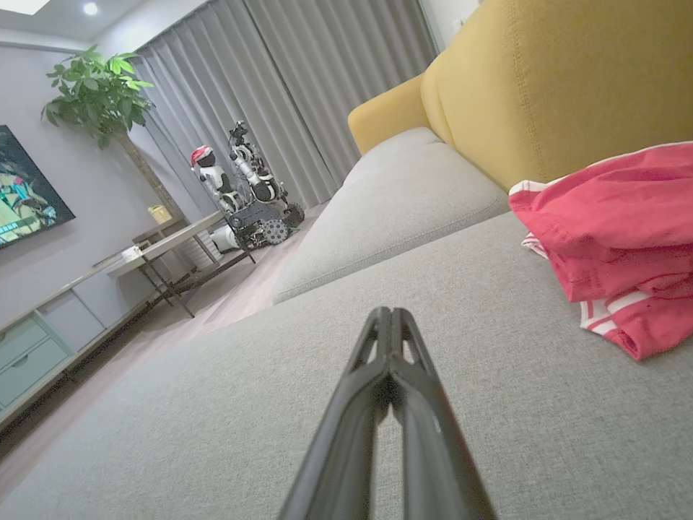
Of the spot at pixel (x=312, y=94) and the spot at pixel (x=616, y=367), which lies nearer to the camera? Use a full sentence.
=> Between the spot at pixel (x=312, y=94) and the spot at pixel (x=616, y=367), the one more in the foreground is the spot at pixel (x=616, y=367).
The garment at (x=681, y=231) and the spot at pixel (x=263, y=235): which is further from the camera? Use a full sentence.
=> Of the garment at (x=681, y=231) and the spot at pixel (x=263, y=235), the camera is farther from the spot at pixel (x=263, y=235).
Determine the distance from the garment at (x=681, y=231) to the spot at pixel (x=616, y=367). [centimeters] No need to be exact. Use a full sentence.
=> In the real scene, the garment at (x=681, y=231) and the spot at pixel (x=616, y=367) are separated by 9 centimeters, point to point.
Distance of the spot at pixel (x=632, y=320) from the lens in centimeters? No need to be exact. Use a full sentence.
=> The distance from the camera to the spot at pixel (x=632, y=320) is 20 centimeters.
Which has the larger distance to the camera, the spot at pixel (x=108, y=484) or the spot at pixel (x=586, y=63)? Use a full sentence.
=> Comparing the spot at pixel (x=108, y=484) with the spot at pixel (x=586, y=63), the object at greater depth is the spot at pixel (x=586, y=63).
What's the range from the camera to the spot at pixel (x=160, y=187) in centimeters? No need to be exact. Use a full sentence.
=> The range from the camera to the spot at pixel (x=160, y=187) is 346 centimeters.
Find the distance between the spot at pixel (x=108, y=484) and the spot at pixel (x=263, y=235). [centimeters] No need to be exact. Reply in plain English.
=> Straight-line distance, the spot at pixel (x=108, y=484) to the spot at pixel (x=263, y=235): 290 centimeters.
